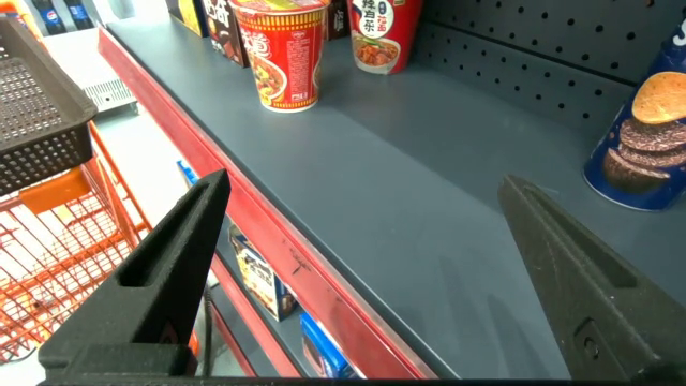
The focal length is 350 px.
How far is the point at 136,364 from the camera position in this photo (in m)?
0.060

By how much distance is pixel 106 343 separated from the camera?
63 millimetres

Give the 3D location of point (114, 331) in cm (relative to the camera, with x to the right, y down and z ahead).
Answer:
(-4.3, 2.6, 6.6)

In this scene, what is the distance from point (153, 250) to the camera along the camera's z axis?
0.087m

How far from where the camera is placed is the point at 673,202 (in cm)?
24.3

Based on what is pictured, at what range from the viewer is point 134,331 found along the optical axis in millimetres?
66

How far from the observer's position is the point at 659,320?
0.070 metres

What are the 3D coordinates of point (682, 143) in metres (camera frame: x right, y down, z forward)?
(0.211, -0.030, 0.216)

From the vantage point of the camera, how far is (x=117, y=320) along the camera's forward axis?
6.8 centimetres

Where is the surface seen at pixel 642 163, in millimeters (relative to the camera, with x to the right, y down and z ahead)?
(203, -19, 234)

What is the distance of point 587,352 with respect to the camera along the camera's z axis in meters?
0.080

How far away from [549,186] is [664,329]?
230 mm

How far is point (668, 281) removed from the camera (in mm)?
209
